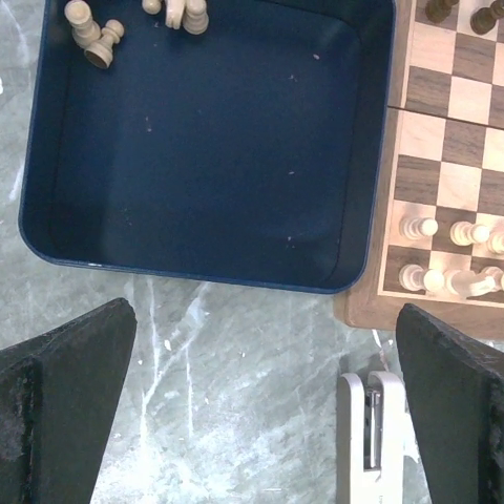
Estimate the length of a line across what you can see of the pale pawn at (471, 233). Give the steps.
Actual size ≈ 2.6 cm
Edges: (450, 233), (489, 233)
Size in pixels = 489 - 450 = 39 px
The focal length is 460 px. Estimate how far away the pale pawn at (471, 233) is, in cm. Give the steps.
Distance from the camera = focal length × actual size / size in pixels = 460 × 2.6 / 39 = 30.7 cm
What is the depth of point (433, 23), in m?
0.298
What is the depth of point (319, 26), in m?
0.305
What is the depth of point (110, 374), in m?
0.129
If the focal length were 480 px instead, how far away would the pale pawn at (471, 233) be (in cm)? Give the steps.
Distance from the camera = focal length × actual size / size in pixels = 480 × 2.6 / 39 = 32.0 cm
